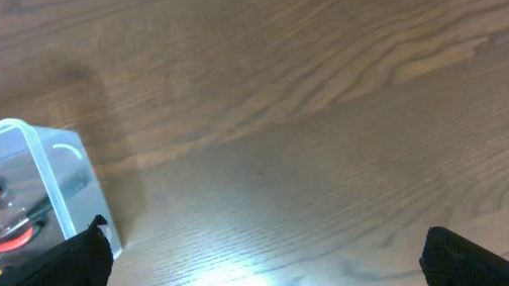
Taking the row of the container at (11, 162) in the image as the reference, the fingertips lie below it.
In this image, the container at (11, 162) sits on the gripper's left.
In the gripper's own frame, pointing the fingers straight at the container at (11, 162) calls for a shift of 31.4cm left and 12.7cm down.
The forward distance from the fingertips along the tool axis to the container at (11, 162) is 27.8cm.
